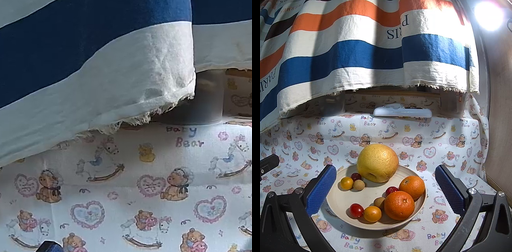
What is the distance between the camera and pixel x=70, y=192?
a. 0.273 m
b. 0.083 m
c. 0.150 m
d. 0.046 m
Answer: a. 0.273 m
What is the distance between the camera and pixel x=23, y=219?
a. 0.481 m
b. 0.835 m
c. 1.450 m
d. 0.277 m
Answer: d. 0.277 m
What is the distance between the camera and pixel x=7, y=122?
a. 0.553 m
b. 0.206 m
c. 0.907 m
d. 0.337 m
Answer: b. 0.206 m
What is the distance between the camera and pixel x=40, y=25?
a. 0.409 m
b. 0.840 m
c. 1.725 m
d. 0.199 m
Answer: d. 0.199 m
What is the distance between the camera and pixel x=54, y=110?
a. 0.201 m
b. 1.618 m
c. 0.807 m
d. 0.403 m
Answer: a. 0.201 m
What is the distance between the camera and pixel x=97, y=234?
a. 0.279 m
b. 0.500 m
Answer: a. 0.279 m
Please verify whether the lens is less than 0.1 m from pixel x=12, y=156.
a. Yes
b. No
Answer: b. No
Could you work out the distance between pixel x=23, y=219 and pixel x=97, y=234?
a. 0.086 m
b. 0.041 m
c. 0.124 m
d. 0.059 m
Answer: a. 0.086 m
